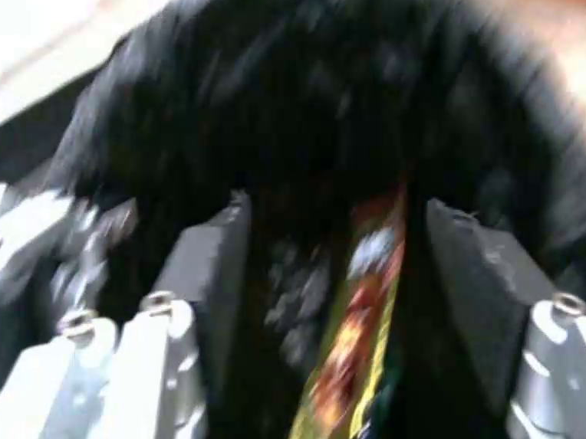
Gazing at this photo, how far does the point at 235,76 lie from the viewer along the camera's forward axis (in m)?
0.202

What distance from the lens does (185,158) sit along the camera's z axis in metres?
0.207

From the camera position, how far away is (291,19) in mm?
192

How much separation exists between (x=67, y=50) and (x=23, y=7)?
5.7cm

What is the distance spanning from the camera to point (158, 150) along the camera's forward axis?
196 mm

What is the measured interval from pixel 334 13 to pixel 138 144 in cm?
11.0

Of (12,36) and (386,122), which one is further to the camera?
(12,36)

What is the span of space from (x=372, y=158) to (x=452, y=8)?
0.095 m

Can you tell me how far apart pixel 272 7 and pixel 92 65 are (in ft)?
1.394

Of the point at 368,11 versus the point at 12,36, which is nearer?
the point at 368,11

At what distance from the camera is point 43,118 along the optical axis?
0.513 meters

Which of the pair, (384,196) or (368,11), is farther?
(384,196)

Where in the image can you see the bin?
(340, 87)

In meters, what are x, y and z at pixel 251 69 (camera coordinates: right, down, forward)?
(-0.022, -0.061, 0.203)

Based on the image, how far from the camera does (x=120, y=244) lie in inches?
7.24

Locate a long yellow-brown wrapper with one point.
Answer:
(351, 332)

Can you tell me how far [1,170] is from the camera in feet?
1.653

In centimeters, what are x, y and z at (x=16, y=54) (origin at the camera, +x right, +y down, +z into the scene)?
(-31.6, -14.2, 44.1)

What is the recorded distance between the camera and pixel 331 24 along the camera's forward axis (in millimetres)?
195
